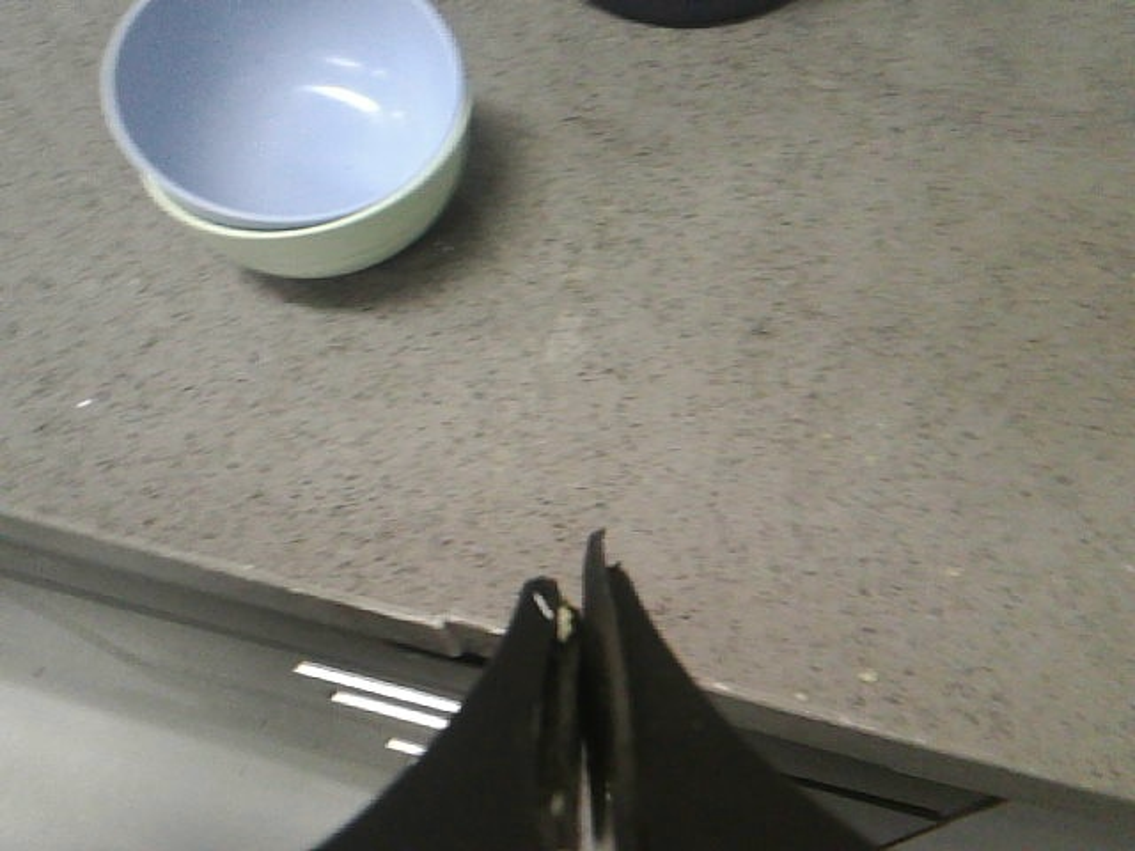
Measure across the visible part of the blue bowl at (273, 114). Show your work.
Actual size ≈ 12.7 cm
Opposite edges: (105, 114), (463, 114)
Size in pixels = 463 - 105 = 358 px
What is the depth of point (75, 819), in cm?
102.4
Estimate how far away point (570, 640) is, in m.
0.095
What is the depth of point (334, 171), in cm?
37.8
